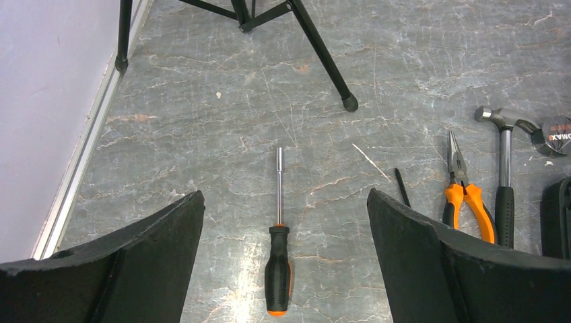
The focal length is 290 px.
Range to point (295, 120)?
15.8 in.

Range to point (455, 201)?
13.7 in.

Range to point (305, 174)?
14.9 in.

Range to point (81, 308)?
2.4 in.

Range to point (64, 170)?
16.5 in.

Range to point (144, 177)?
15.1 in.

